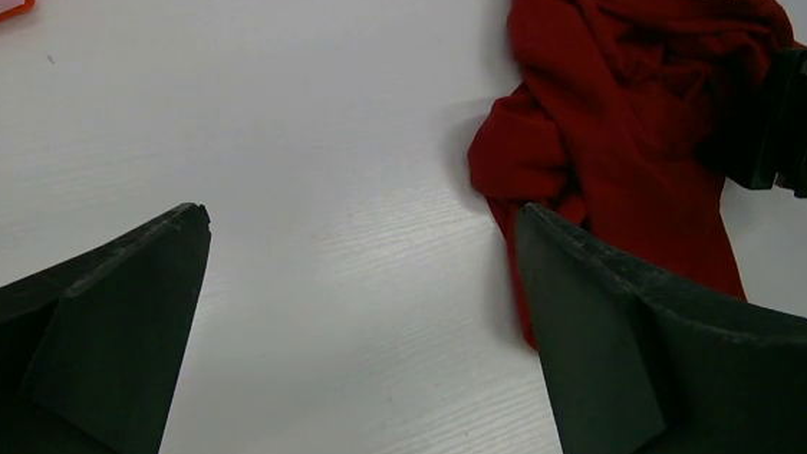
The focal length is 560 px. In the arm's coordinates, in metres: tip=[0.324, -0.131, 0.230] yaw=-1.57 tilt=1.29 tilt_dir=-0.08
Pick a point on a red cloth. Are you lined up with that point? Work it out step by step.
Red cloth: pixel (633, 71)
Spot straight below the gripper: (280, 307)
Gap right in the image ≈ 0.252 m
Gap up in the image ≈ 0.176 m
Image right, in the arm's axes = (cos(yaw), sin(yaw)) = (cos(-1.57), sin(-1.57)) = (0.001, -1.000)
Image up, in the arm's axes = (-sin(yaw), cos(yaw)) = (1.000, 0.001)
Move = gap right × image right + gap up × image up = 0.252 × (0.001, -1.000) + 0.176 × (1.000, 0.001) = (0.176, -0.252) m
New position = tip + move = (0.324, -0.131) + (0.176, -0.252) = (0.500, -0.383) m
Distance to move = √(0.176² + (-0.252)²) = 0.307 m
Lined up (within 0.02 m)? 0.307 ≥ 0.02, so no
